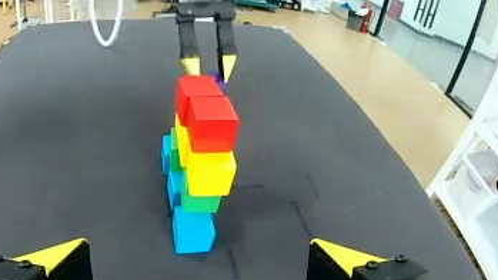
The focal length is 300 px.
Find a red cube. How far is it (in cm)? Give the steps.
Position in the image: (211, 113)
Opposite edges: (213, 97), (213, 152)
Span in the image = 152 − 97 = 55 px
Actual span ≈ 3.9 cm
Distance = focal length × actual span ÷ span in the image = 300 × 3.9 ÷ 55 = 21.3 cm
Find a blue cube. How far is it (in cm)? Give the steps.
Position in the image: (193, 227)
Opposite edges: (173, 230), (214, 230)
Span in the image = 214 − 173 = 41 px
Actual span ≈ 3.3 cm
Distance = focal length × actual span ÷ span in the image = 300 × 3.3 ÷ 41 = 24.1 cm
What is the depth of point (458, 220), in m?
1.095
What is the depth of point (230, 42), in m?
0.391
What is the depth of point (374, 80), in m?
2.548
